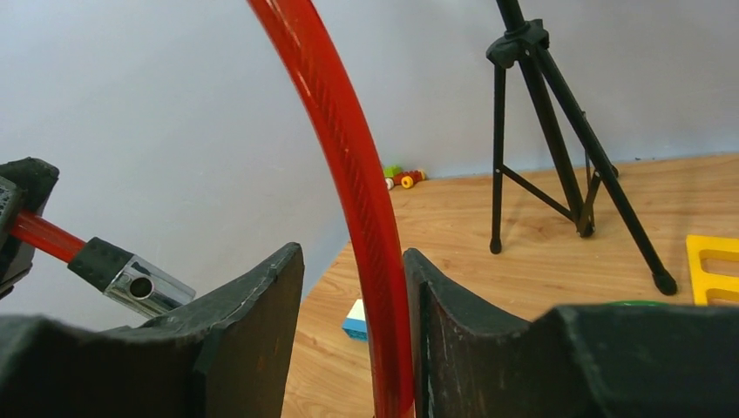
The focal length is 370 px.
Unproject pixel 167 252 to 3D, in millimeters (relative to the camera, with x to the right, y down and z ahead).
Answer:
(-354, 81, 665)

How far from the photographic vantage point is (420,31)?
666mm

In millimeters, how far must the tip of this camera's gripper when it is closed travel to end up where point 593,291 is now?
432

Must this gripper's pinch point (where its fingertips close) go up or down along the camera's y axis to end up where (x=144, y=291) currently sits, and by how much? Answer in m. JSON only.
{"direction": "down", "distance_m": 0.026}

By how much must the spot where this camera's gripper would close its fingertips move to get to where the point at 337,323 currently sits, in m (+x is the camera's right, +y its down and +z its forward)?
(-0.044, 0.190, 0.517)

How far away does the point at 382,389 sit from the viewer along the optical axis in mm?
106

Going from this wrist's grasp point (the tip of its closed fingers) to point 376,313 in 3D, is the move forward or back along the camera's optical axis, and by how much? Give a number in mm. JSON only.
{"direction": "back", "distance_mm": 48}

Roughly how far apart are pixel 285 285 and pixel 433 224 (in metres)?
0.647

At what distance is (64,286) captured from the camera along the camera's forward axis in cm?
56.5

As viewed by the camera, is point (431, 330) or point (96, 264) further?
point (96, 264)

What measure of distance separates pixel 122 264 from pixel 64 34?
587 millimetres

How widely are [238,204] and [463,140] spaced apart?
1.572ft

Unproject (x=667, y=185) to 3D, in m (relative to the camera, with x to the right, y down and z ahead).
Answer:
(0.424, -0.029, 0.519)

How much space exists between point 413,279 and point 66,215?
66.1cm

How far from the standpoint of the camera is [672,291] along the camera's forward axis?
0.405 meters

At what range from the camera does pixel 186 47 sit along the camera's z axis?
693 mm

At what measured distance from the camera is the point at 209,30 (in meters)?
0.721

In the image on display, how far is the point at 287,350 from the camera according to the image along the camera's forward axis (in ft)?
0.396

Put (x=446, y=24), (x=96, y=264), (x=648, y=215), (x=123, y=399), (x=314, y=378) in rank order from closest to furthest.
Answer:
(x=123, y=399) < (x=96, y=264) < (x=648, y=215) < (x=314, y=378) < (x=446, y=24)

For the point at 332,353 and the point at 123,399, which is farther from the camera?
the point at 332,353

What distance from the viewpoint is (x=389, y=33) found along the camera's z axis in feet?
2.303

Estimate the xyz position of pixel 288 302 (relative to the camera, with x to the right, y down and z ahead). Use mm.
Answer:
(-25, 31, 122)

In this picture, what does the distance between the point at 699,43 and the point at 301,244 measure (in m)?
0.740

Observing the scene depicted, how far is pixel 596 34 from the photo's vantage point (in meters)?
0.519

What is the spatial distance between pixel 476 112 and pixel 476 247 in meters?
0.265

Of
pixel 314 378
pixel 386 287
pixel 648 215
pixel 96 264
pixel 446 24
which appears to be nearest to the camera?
pixel 386 287

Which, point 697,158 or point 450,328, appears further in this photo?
point 697,158
